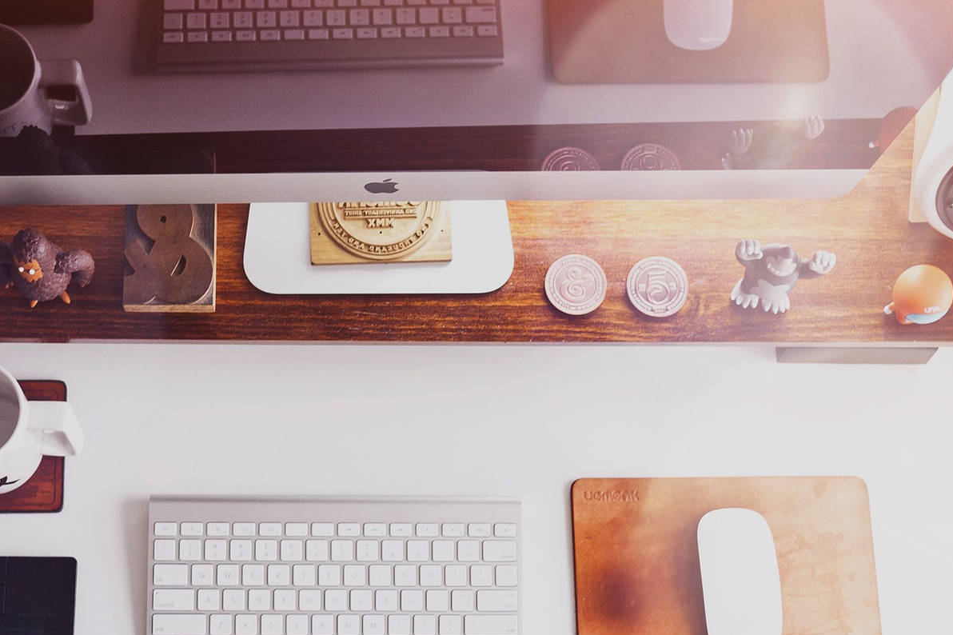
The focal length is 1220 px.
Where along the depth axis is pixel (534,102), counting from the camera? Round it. 0.70 m.
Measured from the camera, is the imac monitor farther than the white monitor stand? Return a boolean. False
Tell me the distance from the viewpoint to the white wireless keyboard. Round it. 0.93 m.
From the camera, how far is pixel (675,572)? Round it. 0.92 m.
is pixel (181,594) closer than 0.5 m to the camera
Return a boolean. False
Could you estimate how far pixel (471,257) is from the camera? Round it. 0.87 m.
